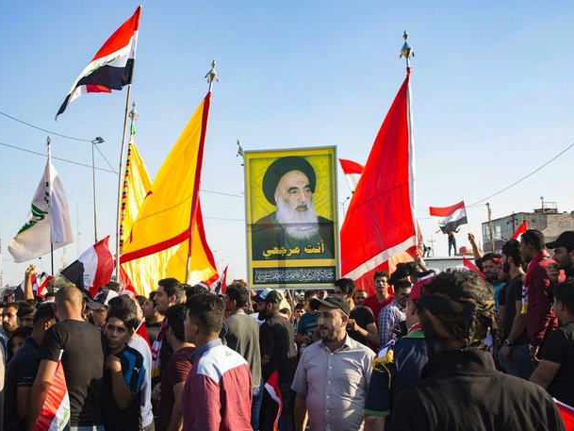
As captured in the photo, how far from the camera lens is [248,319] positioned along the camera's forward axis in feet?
21.6

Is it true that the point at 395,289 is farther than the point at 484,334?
Yes

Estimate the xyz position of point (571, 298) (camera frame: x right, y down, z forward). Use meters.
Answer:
(2.25, 0.65, 4.69)

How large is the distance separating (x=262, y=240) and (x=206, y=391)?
485 cm

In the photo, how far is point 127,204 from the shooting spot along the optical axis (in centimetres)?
1314

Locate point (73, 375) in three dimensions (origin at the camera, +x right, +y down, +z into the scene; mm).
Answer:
(-1543, 1156, 4314)

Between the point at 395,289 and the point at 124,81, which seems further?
the point at 124,81

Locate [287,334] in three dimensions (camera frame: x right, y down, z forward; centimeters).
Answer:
(1, 140, 702)

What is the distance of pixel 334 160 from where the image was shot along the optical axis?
27.2ft

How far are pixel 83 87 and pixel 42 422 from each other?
342 inches

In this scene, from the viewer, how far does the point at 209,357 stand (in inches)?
151

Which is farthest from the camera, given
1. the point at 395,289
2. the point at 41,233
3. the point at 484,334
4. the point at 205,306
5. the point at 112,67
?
the point at 41,233

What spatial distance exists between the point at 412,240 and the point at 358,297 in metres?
1.36

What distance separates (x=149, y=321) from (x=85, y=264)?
13.2ft

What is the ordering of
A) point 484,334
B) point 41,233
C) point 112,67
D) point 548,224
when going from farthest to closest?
point 548,224, point 41,233, point 112,67, point 484,334

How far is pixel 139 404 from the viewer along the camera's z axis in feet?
15.8

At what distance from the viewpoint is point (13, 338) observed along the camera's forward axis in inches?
232

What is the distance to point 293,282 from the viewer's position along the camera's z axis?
8249 millimetres

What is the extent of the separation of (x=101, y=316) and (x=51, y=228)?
28.1 ft

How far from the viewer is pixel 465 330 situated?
82.7 inches

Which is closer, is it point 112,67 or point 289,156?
point 289,156

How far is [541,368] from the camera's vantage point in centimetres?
461

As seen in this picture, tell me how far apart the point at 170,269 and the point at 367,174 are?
4125 mm
